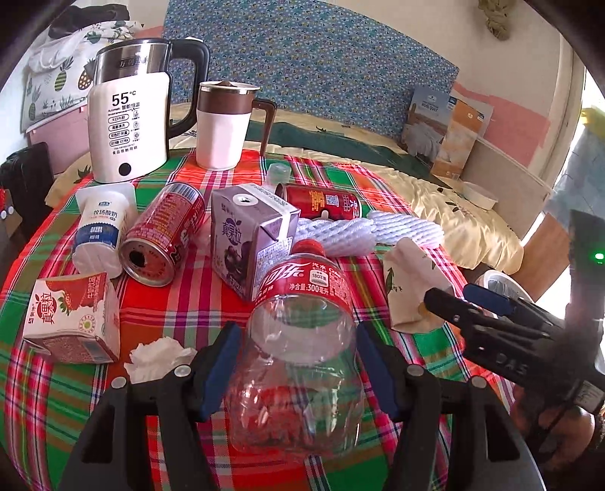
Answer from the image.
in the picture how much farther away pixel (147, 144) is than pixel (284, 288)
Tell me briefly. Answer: Roughly 15 centimetres.
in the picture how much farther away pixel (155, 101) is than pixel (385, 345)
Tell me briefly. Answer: Roughly 13 centimetres.
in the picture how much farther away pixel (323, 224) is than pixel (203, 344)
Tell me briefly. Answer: Roughly 8 centimetres.
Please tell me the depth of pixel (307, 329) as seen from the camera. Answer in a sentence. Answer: It's about 10 centimetres away.
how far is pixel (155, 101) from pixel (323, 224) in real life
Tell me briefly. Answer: Straight line: 30 centimetres.
